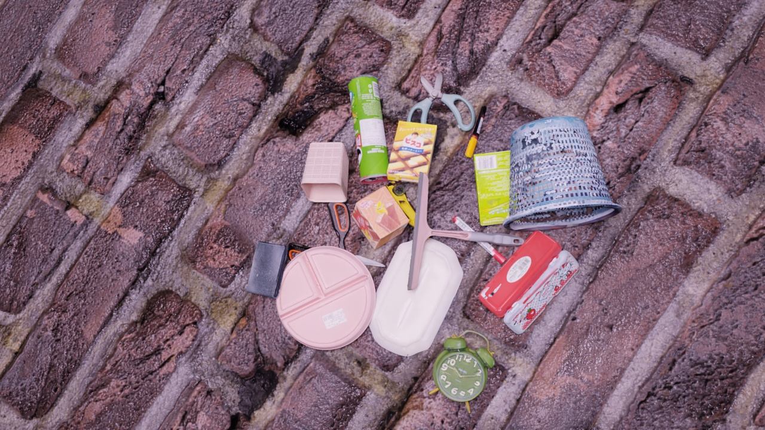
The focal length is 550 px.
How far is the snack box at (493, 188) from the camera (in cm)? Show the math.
Opposite edges: (491, 152), (498, 224)
Physical size ≈ 15.6 cm
Size in the image = sqrt((498 - 491)^2 + (224 - 152)^2) = 72 px
Depth = focal length * physical size / size in the image = 550 * 15.6 / 72 = 119.2 cm
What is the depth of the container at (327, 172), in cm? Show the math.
Opposite edges: (324, 142), (324, 202)
Physical size ≈ 13.5 cm
Size in the image = 202 - 142 = 60 px
Depth = focal length * physical size / size in the image = 550 * 13.5 / 60 = 123.8 cm
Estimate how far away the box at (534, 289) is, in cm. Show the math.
Opposite edges: (559, 244), (498, 316)
Physical size ≈ 20.2 cm
Size in the image = sqrt((559 - 498)^2 + (316 - 244)^2) = 94 px
Depth = focal length * physical size / size in the image = 550 * 20.2 / 94 = 118.2 cm
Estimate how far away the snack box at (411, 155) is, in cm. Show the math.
Opposite edges: (417, 122), (405, 181)
Physical size ≈ 13.2 cm
Size in the image = sqrt((417 - 405)^2 + (181 - 122)^2) = 60 px
Depth = focal length * physical size / size in the image = 550 * 13.2 / 60 = 121.0 cm
